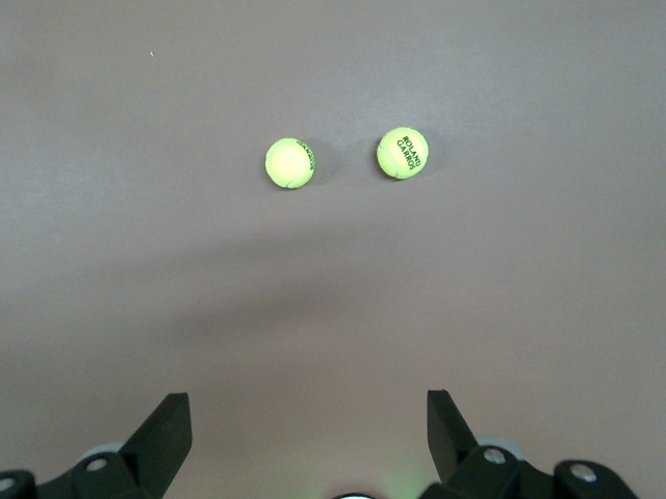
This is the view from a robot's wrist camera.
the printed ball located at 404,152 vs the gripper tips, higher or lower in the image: Higher.
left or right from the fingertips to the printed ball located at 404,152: Right.
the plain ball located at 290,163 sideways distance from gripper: Left by 1.8 inches.
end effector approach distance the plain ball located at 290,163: 15.2 inches.
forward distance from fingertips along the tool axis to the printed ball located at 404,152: 15.1 inches.
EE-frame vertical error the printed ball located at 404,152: Up by 5.8 inches.
